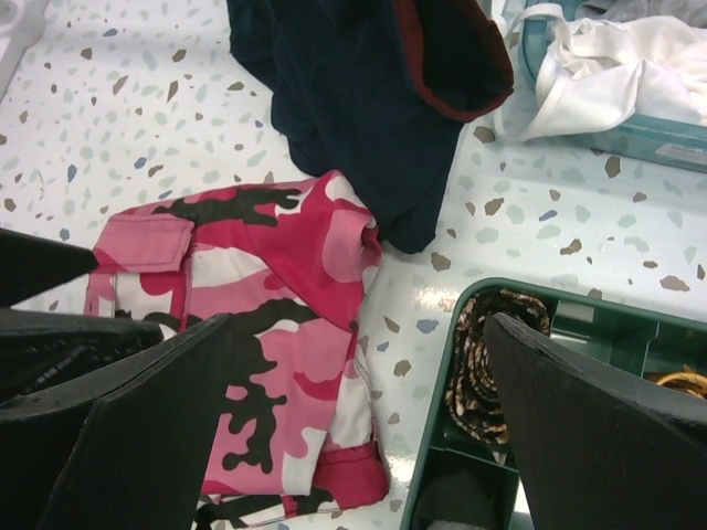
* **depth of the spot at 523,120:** 37 cm
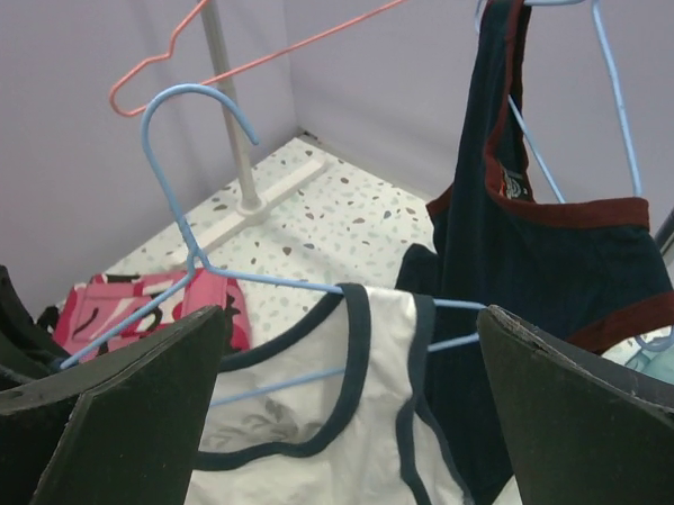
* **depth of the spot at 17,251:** 66 cm
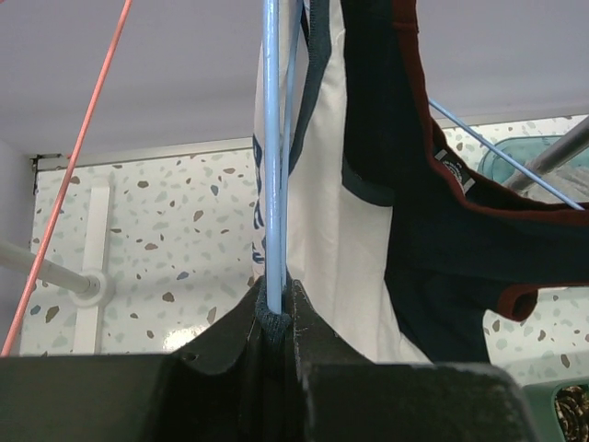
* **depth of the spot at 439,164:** 28 cm
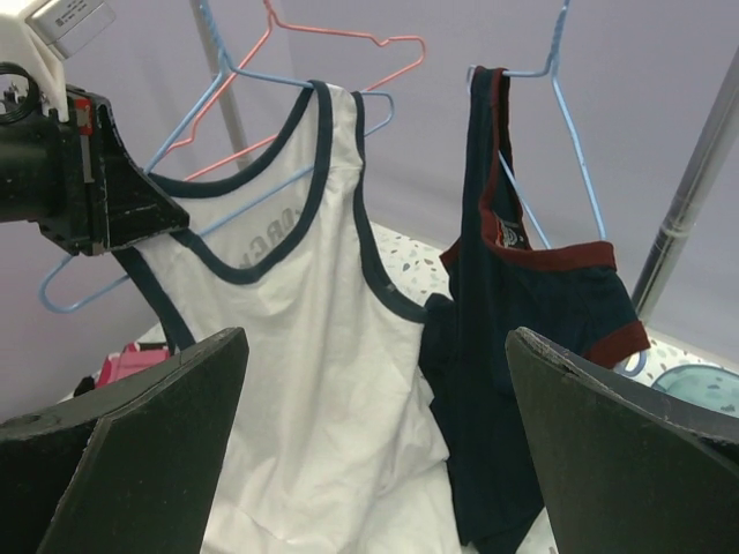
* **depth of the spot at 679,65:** 51 cm
